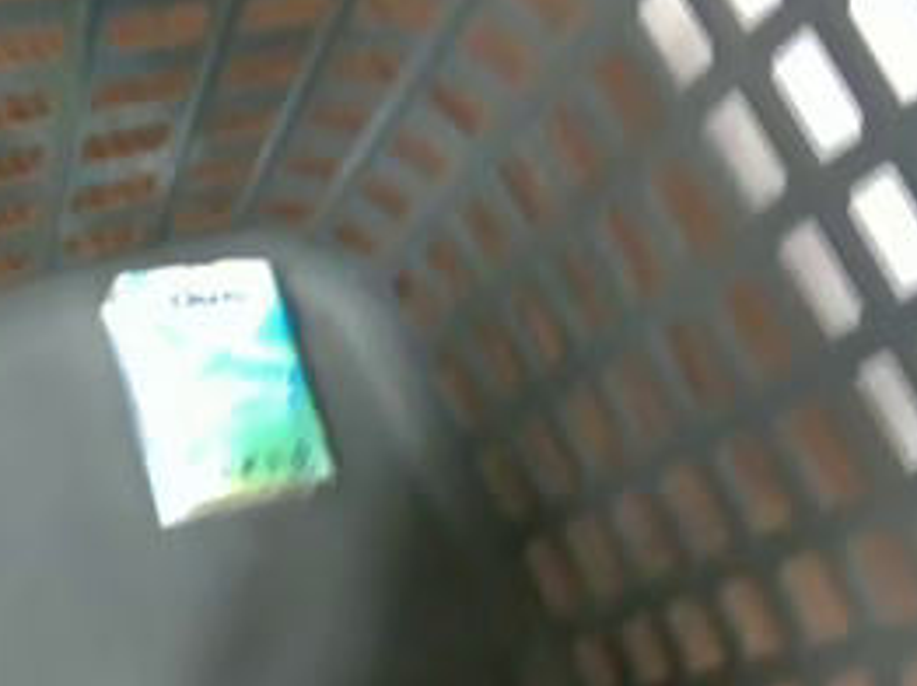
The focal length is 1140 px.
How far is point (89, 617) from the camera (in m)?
0.322
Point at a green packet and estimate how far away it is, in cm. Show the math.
Location: (232, 432)
Endpoints: (184, 268), (249, 500)
Span in pixels = √((249 - 184)² + (500 - 268)²) = 241 px
Real span ≈ 7.5 cm
Depth = focal length × real span / span in pixels = 1140 × 7.5 / 241 = 35.5 cm
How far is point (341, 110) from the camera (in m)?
0.331
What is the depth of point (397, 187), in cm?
35.8
